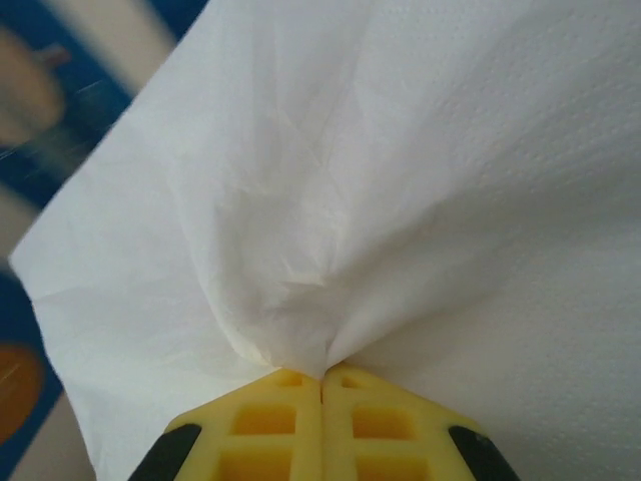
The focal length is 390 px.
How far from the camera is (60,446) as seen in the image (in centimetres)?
72.0

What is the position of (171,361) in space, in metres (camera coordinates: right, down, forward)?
(-0.045, 0.037, 0.121)

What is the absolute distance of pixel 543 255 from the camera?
0.075m

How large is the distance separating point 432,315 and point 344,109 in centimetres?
4.9

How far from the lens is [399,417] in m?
0.070

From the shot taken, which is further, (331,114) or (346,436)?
(331,114)

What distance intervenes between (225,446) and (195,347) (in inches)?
2.39

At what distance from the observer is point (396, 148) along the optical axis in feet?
0.269

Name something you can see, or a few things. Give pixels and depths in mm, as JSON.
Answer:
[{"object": "limp napkin", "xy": [331, 200], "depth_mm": 92}]

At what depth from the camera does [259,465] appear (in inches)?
2.34

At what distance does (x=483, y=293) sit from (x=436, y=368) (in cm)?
2.0

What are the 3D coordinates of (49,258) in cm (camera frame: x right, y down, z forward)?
(-10.0, 0.7, 14.5)

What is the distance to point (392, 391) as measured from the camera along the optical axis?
75 mm

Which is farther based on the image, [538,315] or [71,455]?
[71,455]

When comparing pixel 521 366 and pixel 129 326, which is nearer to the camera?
pixel 521 366

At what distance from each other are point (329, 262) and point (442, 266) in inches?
1.01

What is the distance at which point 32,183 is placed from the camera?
29.14 inches

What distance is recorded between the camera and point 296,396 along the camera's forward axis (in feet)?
0.241
